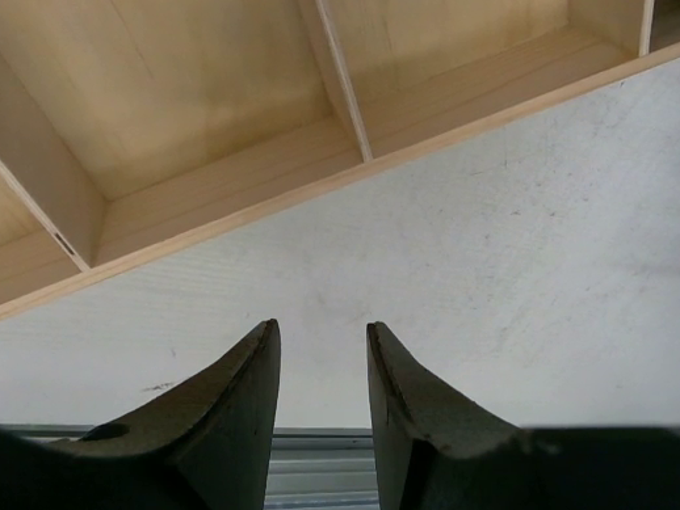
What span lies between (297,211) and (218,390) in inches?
6.56

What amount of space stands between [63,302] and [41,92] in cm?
10.8

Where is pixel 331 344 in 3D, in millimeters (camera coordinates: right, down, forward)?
(-5, 54, 313)

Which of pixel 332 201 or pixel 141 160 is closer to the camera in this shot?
pixel 141 160

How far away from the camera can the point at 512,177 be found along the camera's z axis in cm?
26.9

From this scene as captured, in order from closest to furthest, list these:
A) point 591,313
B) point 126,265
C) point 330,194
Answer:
point 126,265 → point 330,194 → point 591,313

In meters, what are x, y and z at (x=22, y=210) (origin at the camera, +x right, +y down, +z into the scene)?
(-0.130, -0.018, 0.211)

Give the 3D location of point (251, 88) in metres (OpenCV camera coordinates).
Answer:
(-0.035, -0.066, 0.206)

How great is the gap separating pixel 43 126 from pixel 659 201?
320 mm

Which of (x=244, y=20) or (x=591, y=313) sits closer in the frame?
(x=244, y=20)

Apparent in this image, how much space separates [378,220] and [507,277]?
0.327 feet

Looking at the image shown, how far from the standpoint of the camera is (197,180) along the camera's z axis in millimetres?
211

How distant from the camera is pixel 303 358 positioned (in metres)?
0.316

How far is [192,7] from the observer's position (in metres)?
0.185

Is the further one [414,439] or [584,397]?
[584,397]

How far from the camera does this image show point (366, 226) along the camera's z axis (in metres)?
0.267

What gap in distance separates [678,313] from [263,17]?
1.188ft

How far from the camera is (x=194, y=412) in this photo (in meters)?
0.082

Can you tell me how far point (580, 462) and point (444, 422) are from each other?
47 mm

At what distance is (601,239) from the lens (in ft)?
1.026

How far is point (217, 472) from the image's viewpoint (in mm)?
73

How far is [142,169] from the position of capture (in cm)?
21.4

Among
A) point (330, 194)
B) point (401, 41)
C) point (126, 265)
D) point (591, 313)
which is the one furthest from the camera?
point (591, 313)
